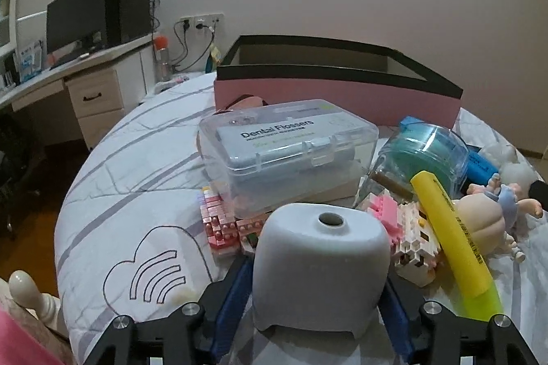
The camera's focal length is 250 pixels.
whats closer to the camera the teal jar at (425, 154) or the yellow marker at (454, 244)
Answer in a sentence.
Depth-wise, of the teal jar at (425, 154) and the yellow marker at (454, 244), the nearer is the yellow marker.
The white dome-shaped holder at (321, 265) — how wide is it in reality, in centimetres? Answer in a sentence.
From the image, the width of the white dome-shaped holder at (321, 265) is estimated at 5.0 centimetres.
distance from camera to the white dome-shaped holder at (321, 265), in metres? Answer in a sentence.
Looking through the camera, the white dome-shaped holder at (321, 265) is about 0.082 metres away.
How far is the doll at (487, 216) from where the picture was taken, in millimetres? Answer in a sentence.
The camera is separated from the doll at (487, 216) by 119 millimetres.
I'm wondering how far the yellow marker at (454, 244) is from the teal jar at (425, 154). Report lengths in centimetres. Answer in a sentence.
The yellow marker at (454, 244) lies at a distance from the teal jar at (425, 154) of about 7.3 centimetres.
